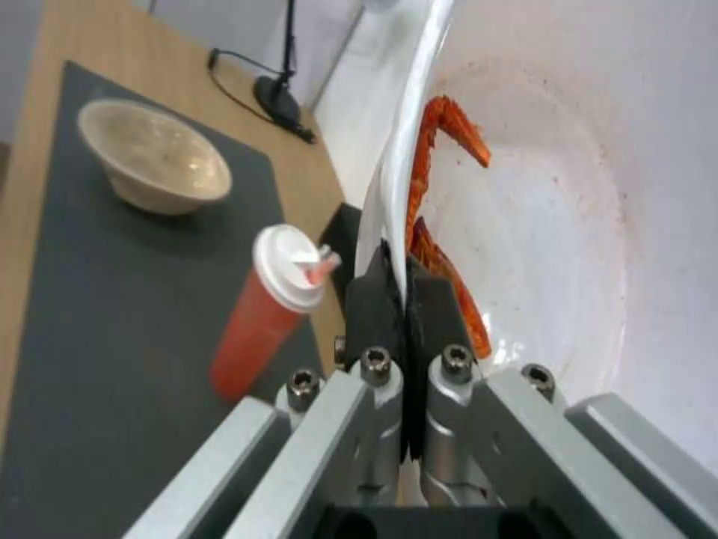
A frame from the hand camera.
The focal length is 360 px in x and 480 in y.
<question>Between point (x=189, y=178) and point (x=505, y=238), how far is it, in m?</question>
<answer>Estimated: 0.570 m.</answer>
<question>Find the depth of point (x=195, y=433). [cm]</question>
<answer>The camera is 45.2 cm from point (x=195, y=433).</answer>
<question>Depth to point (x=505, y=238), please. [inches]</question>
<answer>8.3 in, roughly.</answer>
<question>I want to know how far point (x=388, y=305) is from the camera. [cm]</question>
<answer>About 11.2 cm.</answer>
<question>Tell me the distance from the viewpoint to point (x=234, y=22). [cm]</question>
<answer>Its depth is about 130.2 cm.</answer>
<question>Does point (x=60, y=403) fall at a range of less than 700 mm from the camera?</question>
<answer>Yes.</answer>
